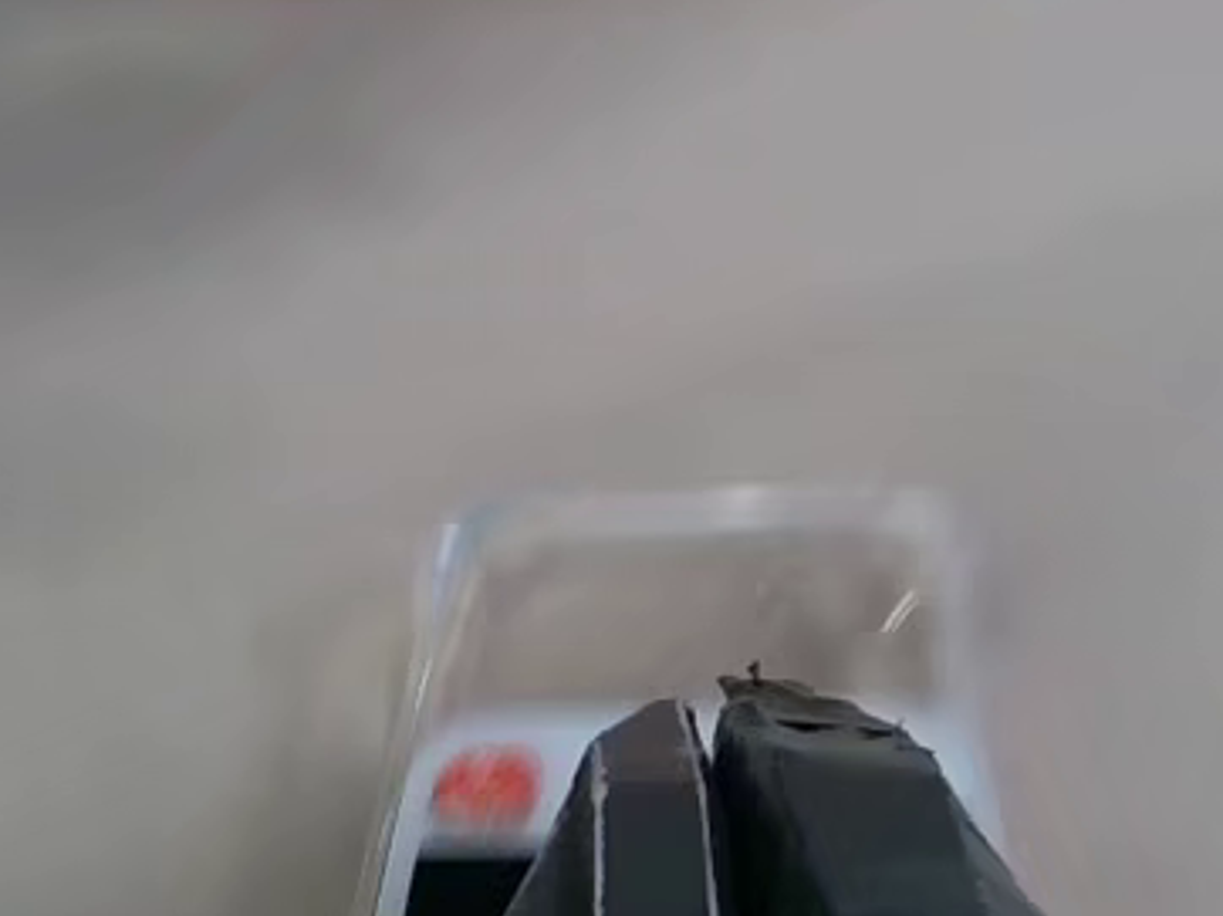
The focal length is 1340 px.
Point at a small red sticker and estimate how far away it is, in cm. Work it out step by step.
Position in the image: (484, 785)
Opposite edges: (434, 787), (538, 787)
Size in the image = 538 - 434 = 104 px
Actual size ≈ 1.0 cm
Depth = focal length × actual size / size in the image = 1340 × 1.0 / 104 = 12.9 cm
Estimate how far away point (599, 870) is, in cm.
6.8
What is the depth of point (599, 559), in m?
0.15
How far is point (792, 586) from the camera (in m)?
0.14
